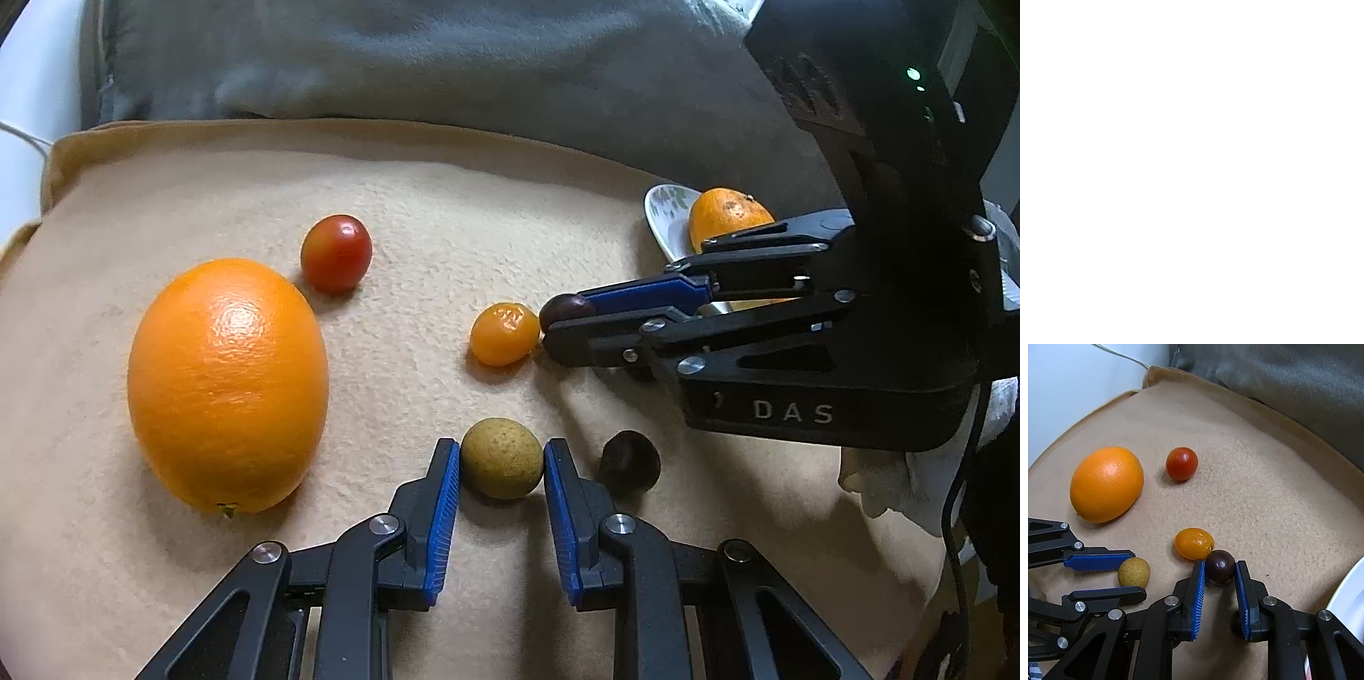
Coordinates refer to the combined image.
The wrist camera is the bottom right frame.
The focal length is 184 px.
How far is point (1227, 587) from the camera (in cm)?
12.7
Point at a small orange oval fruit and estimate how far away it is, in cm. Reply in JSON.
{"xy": [1194, 543], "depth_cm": 12.5}
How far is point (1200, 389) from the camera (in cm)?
23.8
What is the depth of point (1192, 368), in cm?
24.4
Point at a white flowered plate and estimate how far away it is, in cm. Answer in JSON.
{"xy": [1363, 587], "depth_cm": 10.0}
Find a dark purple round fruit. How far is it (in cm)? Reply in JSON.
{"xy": [1220, 569], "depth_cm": 11.4}
